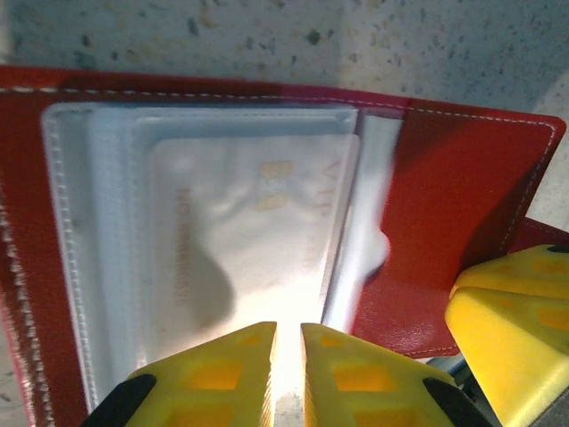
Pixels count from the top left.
Compute the depth of the spot at (508, 53) in camera coordinates. Answer: 14.2 centimetres
If you measured straight from the spot at (226, 63) to the pale pinkish-white card at (249, 241) with a ruler, what would you get? Answer: 4.0 centimetres
Tell me if the pale pinkish-white card at (249, 241) is nearer to the camera than 4 centimetres. Yes or no? Answer: No
The spot at (212, 22): more than 20 centimetres from the lens or not? Yes or no? Answer: No
How far does the camera sit from the spot at (238, 35)? Answer: 7.3 centimetres
How far does the camera sit from the spot at (173, 299)? Answer: 7.8 centimetres
